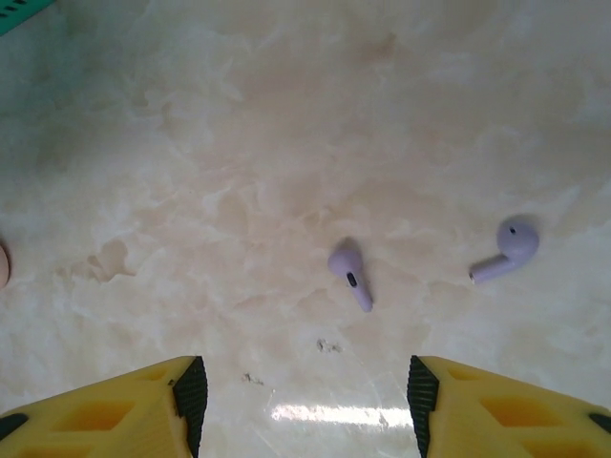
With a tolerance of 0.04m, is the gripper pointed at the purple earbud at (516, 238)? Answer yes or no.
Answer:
no
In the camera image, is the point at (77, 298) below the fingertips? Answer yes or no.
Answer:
No.
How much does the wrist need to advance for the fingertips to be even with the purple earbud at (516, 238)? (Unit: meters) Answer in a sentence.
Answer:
For the fingertips to be even with the purple earbud at (516, 238), the arm must advance 0.069m.
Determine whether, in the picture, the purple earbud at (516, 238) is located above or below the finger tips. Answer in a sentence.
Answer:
The purple earbud at (516, 238) appears above the finger tips in the picture.
